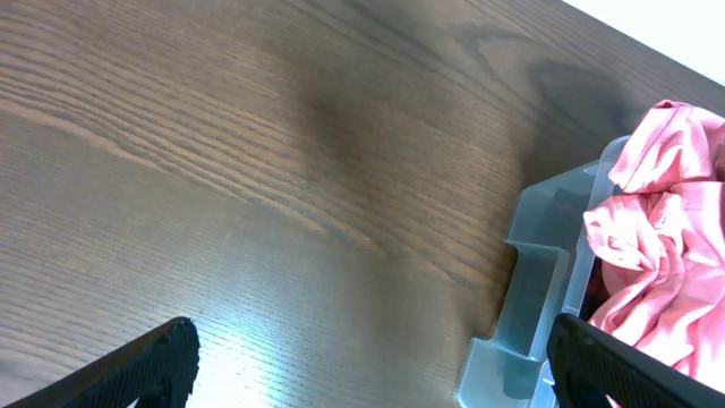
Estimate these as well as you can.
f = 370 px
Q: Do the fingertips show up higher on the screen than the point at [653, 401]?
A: yes
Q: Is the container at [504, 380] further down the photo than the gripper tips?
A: yes
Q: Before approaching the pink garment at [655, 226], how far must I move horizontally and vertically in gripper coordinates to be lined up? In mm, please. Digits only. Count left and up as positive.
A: [-203, -52]
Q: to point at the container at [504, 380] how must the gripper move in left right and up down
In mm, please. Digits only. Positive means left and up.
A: [-121, -202]
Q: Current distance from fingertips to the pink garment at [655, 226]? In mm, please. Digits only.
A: 258
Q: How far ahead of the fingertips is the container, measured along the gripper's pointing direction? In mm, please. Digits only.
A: 146
